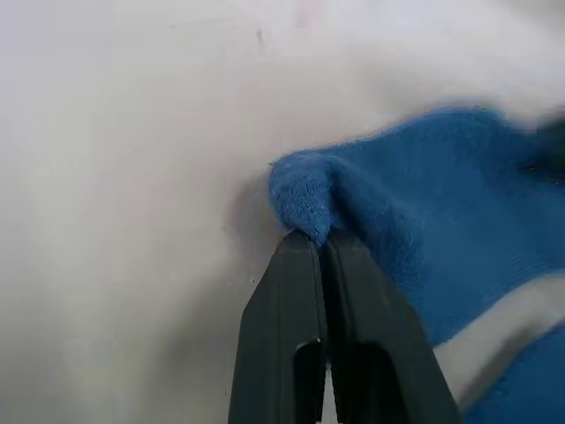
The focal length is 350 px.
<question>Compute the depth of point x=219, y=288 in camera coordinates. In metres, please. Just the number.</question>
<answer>0.108</answer>
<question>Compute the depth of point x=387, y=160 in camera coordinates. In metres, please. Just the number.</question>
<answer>0.131</answer>
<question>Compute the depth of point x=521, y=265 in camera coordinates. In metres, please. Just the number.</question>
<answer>0.127</answer>
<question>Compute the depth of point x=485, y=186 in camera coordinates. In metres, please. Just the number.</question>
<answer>0.141</answer>
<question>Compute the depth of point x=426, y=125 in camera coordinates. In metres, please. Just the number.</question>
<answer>0.140</answer>
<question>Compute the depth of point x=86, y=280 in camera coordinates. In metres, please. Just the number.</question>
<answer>0.102</answer>
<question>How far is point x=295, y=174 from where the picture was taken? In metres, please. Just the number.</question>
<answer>0.102</answer>
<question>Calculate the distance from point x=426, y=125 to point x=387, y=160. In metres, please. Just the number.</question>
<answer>0.026</answer>
